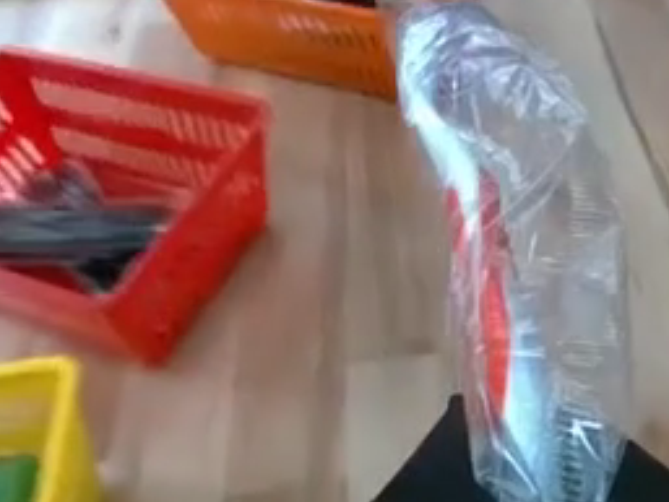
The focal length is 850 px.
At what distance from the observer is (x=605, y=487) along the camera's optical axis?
0.248 ft

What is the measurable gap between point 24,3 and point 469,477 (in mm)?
605

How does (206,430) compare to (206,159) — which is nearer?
(206,430)

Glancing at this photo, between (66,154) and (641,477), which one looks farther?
(66,154)

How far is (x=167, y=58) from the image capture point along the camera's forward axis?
0.527 m

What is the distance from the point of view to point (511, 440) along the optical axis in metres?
0.085

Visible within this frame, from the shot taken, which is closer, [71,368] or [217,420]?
[71,368]

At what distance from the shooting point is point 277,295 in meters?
0.373

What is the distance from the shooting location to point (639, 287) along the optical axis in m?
0.332

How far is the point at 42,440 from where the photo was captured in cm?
29.9

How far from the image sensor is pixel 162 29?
0.553 m

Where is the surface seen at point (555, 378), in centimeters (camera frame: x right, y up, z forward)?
(2.4, -1.4, 9.0)

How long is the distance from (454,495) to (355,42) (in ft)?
1.246

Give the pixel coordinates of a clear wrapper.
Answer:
(514, 227)

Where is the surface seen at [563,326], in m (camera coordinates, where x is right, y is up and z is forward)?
(0.027, -0.009, 0.096)

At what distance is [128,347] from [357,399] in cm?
9.1

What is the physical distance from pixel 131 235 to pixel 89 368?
0.060 metres

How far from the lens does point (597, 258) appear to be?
0.342ft
